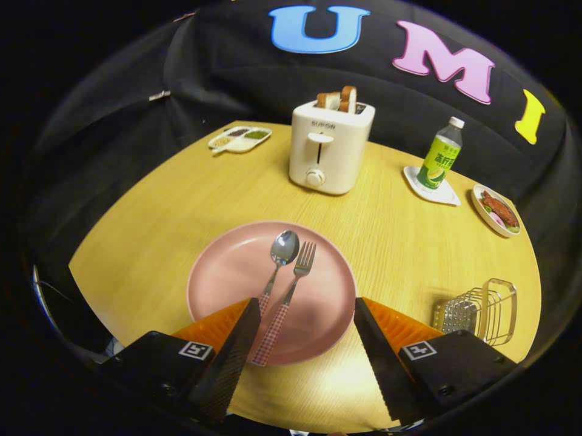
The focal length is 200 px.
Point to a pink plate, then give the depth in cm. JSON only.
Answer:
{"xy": [228, 272], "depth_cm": 23.3}

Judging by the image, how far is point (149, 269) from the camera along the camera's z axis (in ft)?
0.78

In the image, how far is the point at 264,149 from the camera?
0.49 meters

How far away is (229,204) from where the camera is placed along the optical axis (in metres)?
0.34

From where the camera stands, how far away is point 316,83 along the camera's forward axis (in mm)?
497

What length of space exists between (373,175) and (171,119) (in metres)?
0.83

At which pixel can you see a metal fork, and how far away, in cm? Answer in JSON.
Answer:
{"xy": [294, 284], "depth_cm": 22.6}

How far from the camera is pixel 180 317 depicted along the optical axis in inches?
7.56

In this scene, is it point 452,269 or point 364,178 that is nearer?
point 452,269

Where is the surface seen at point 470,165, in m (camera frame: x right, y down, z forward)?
(0.623, -0.230, 0.459)

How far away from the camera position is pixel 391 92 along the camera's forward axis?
426 mm

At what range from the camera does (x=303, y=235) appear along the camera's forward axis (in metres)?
0.27

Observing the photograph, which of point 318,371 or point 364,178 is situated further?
point 364,178

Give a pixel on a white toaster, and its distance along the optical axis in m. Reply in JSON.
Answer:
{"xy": [329, 148], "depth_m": 0.287}

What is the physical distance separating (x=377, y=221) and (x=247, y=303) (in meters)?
0.26

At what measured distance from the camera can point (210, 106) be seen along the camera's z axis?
0.67 metres

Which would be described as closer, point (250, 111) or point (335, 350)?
point (335, 350)

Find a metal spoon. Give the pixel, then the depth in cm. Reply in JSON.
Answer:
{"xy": [280, 257], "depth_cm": 25.2}

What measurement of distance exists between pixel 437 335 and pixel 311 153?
314 millimetres

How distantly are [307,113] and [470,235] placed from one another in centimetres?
40.2

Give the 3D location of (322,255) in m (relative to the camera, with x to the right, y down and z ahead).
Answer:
(0.040, 0.056, 0.253)

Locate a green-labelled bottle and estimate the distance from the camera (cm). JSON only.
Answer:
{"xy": [440, 154], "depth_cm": 30.1}

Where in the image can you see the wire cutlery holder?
(480, 310)
